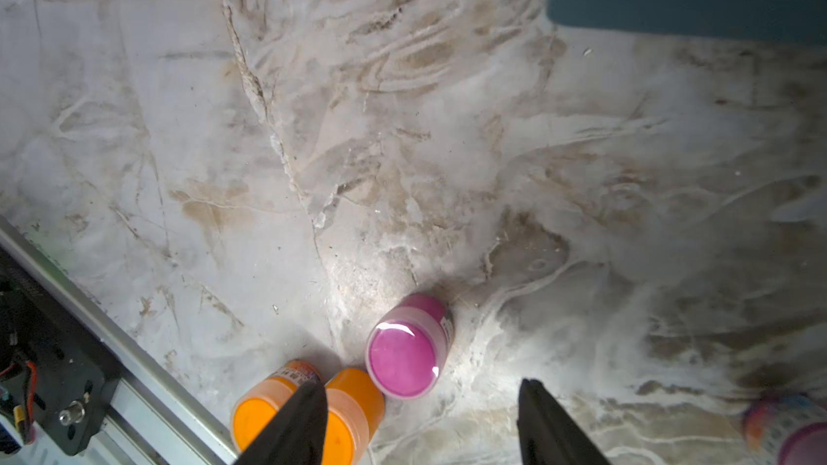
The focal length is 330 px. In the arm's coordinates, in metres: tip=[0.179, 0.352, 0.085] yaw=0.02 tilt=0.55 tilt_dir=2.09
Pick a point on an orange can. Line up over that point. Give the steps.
Orange can: pixel (355, 400)
Where the gripper would land: (464, 321)
Offset right in the picture: about -0.048 m
Offset up in the picture: about -0.033 m
Picture right, in the arm's axes = (cos(yaw), sin(yaw)) = (cos(0.02), sin(0.02)) = (1.000, 0.020)
Picture up, in the arm's axes = (-sin(yaw), cos(yaw)) = (-0.020, 1.000)
Move = offset right * picture right + offset up * picture up = -0.048 * (1.000, 0.020) + (-0.033) * (-0.020, 1.000) = (-0.047, -0.034) m
Goal = tip + move = (0.179, 0.352) + (-0.047, -0.034) = (0.132, 0.318) m
Distance to move = sqrt((-0.047)^2 + (-0.034)^2) = 0.058 m
Lined up before moving (within 0.02 m)? 0.058 >= 0.02, so no
